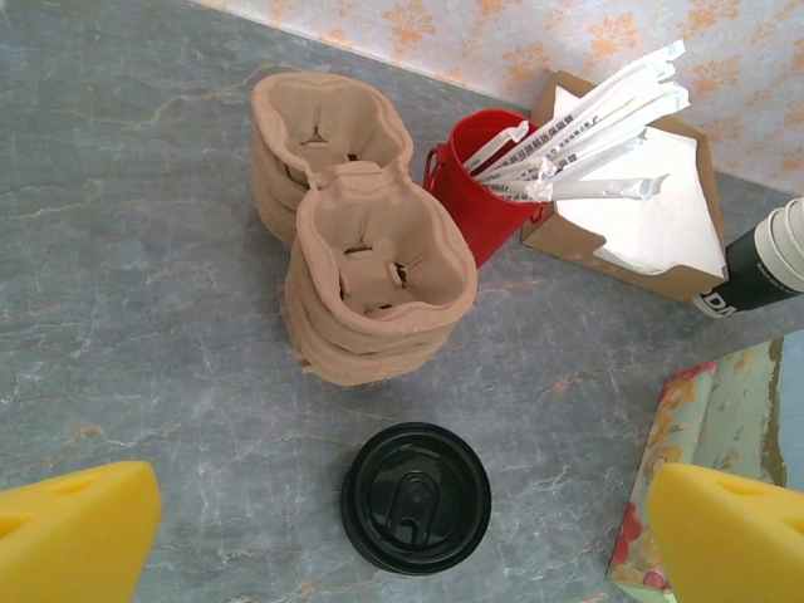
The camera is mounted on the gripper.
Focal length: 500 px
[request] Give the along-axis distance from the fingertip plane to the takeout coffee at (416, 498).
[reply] 16.7cm.
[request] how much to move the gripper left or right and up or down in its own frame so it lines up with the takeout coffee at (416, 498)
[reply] Right 1.0cm and down 18.5cm.
